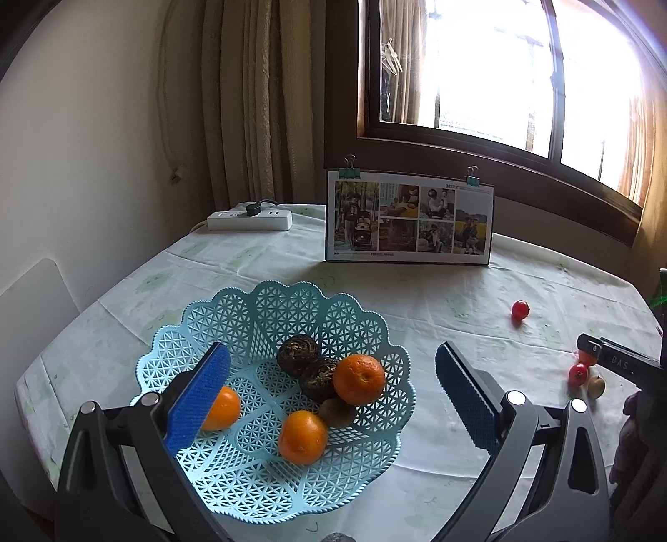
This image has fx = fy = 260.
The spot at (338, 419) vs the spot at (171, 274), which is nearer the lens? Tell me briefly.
The spot at (338, 419) is closer.
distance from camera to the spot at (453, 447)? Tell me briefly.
That's 15.8 cm.
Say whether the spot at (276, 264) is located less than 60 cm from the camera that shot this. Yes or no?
yes
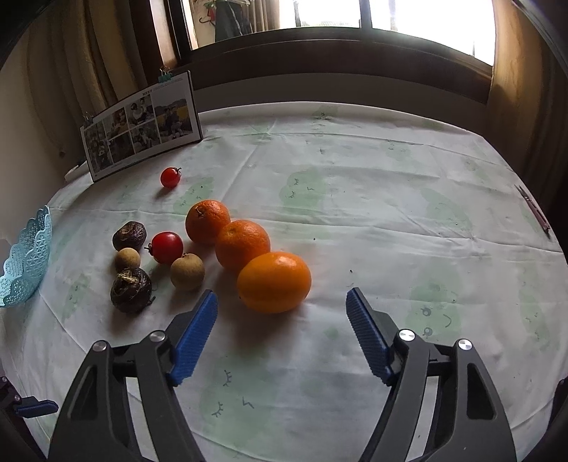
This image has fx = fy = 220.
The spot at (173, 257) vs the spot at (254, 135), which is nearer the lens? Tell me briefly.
The spot at (173, 257) is closer.
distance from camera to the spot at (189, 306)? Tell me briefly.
That's 14.4 cm.
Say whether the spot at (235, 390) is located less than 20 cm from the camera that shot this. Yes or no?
yes
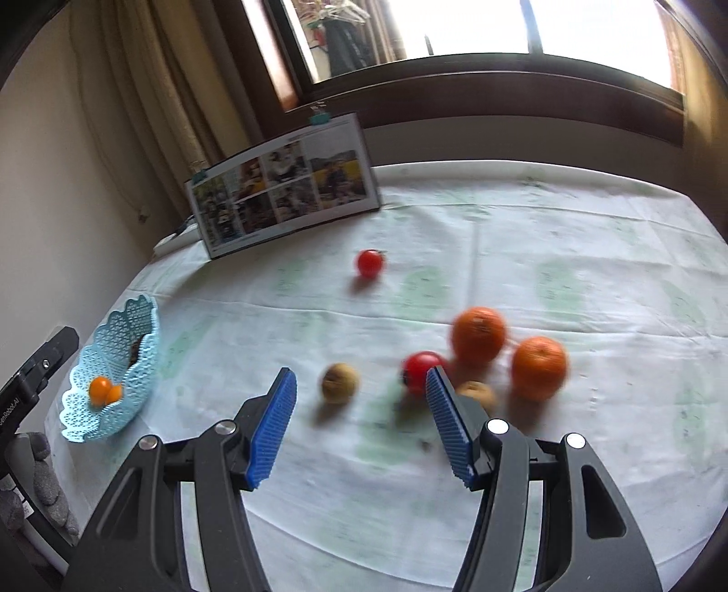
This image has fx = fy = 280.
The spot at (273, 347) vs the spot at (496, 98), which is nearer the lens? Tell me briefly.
The spot at (273, 347) is closer.
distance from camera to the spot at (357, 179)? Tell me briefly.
That's 35.4 cm.
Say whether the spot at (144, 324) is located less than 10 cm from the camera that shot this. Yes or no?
no
